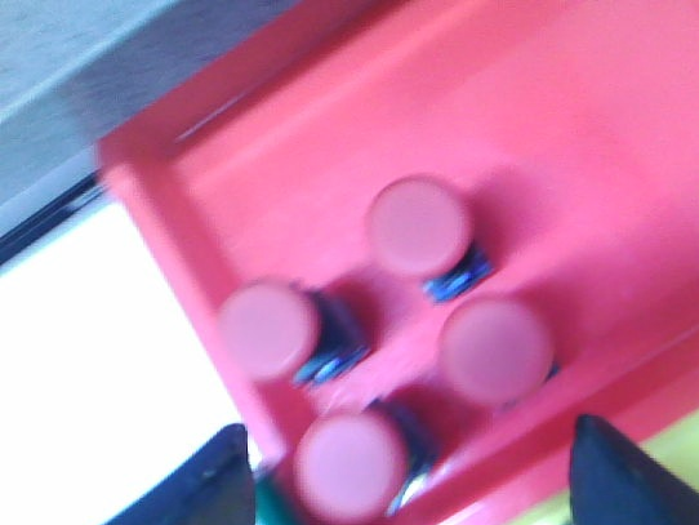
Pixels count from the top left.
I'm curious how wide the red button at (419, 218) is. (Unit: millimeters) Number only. 36
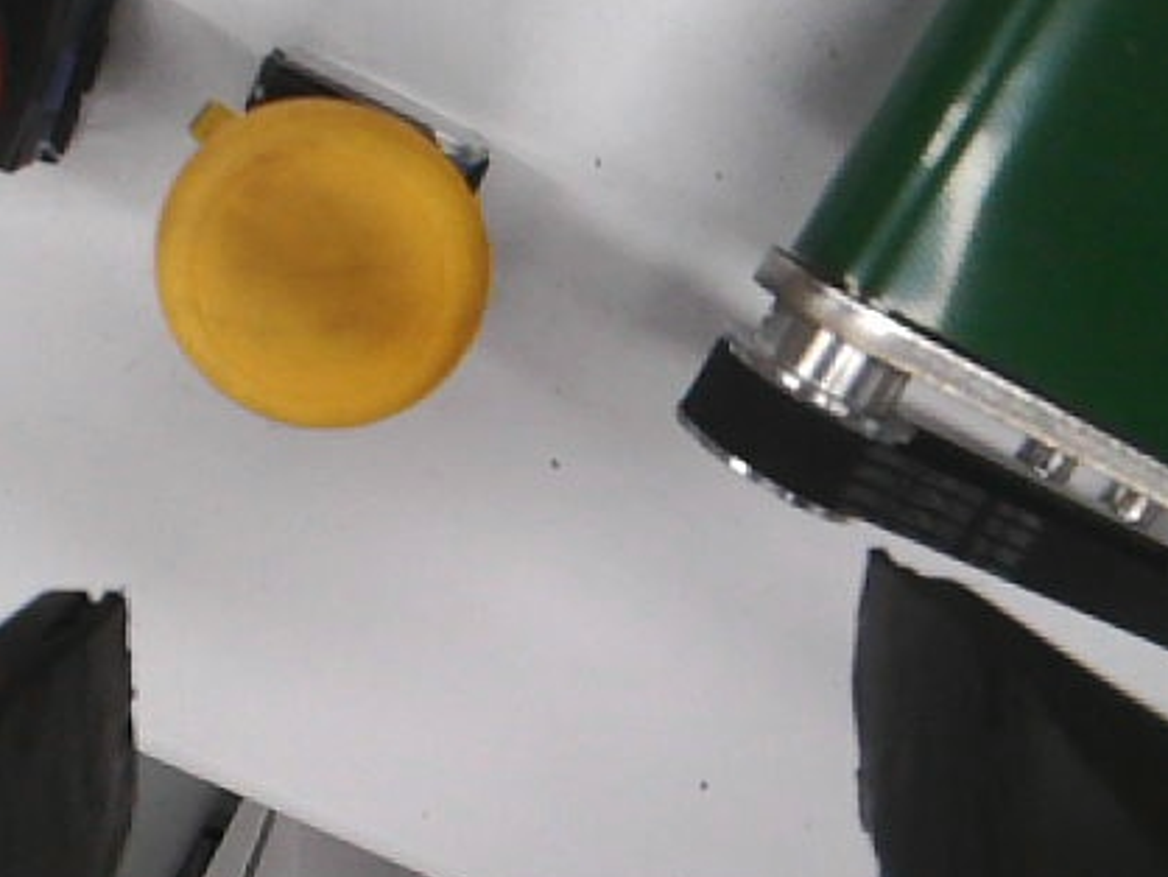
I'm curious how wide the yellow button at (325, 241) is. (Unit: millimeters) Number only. 38
